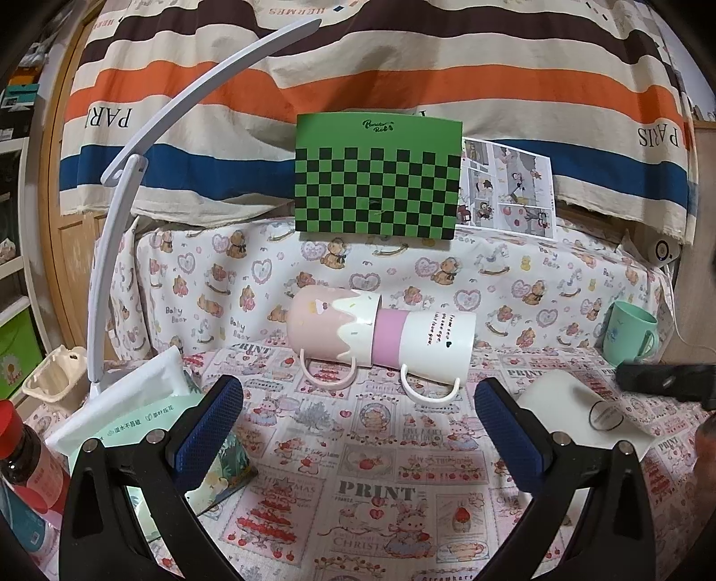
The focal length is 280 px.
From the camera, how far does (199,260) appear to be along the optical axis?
1.077ft

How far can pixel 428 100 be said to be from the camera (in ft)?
1.113

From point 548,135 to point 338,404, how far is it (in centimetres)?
51.9

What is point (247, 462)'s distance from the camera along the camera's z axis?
151 millimetres

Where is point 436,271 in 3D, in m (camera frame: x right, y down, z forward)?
(0.092, -0.031, 0.307)

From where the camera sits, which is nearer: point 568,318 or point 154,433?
point 154,433

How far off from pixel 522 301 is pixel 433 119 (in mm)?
245

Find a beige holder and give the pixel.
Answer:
(55, 380)

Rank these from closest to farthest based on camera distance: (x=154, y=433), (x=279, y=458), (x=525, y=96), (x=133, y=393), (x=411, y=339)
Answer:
(x=154, y=433)
(x=133, y=393)
(x=279, y=458)
(x=411, y=339)
(x=525, y=96)

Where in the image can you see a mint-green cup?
(628,332)

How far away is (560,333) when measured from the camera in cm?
32.3

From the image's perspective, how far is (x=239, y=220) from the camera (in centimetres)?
32.7

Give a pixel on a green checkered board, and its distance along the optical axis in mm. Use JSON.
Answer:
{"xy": [378, 177], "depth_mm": 254}

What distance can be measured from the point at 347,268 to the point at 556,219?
0.374 meters

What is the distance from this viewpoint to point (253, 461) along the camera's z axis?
0.169 meters

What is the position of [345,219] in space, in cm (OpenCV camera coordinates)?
(-1.2, -8.1, 27.5)

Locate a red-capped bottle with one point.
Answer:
[27,460]

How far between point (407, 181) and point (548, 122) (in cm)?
33.6

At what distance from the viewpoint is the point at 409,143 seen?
0.236 meters

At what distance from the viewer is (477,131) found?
1.151 ft

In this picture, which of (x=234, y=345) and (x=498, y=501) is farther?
(x=234, y=345)

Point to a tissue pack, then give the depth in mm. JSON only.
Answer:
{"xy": [134, 402], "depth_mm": 125}
